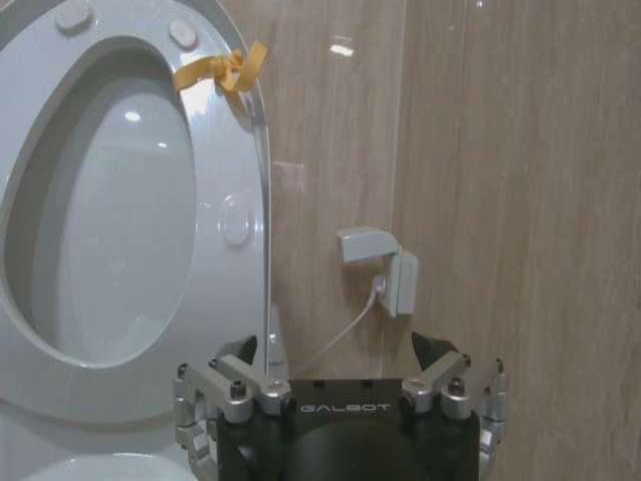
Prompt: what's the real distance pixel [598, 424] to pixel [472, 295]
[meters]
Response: Roughly 0.201 meters in a straight line.

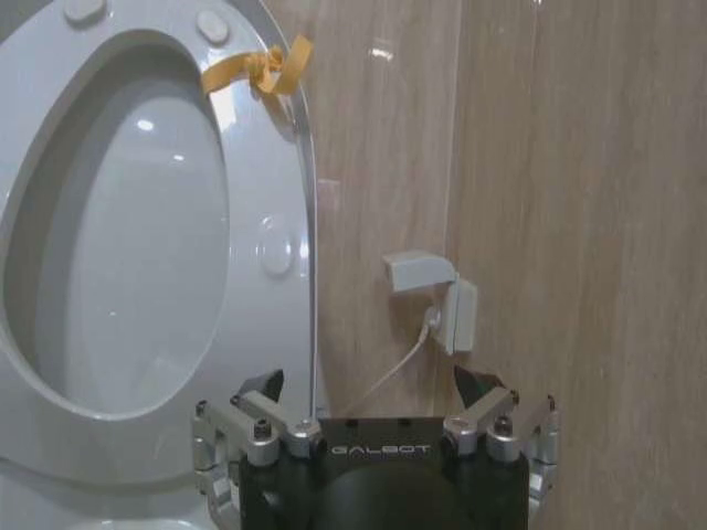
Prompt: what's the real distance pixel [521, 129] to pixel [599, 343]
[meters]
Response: Roughly 0.273 meters in a straight line.

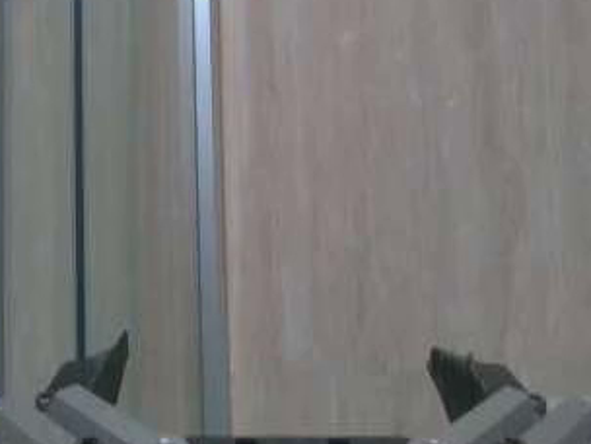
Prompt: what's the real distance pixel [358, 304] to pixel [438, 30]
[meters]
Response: Roughly 0.303 meters in a straight line.

